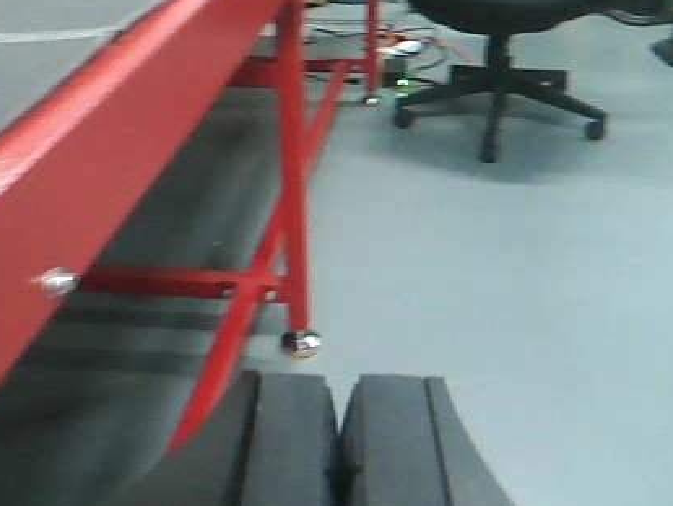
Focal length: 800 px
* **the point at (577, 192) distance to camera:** 83.6in
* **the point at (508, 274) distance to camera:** 69.9in
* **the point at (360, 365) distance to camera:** 59.2in
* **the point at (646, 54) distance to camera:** 124.2in
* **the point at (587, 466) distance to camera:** 50.6in
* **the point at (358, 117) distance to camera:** 101.9in
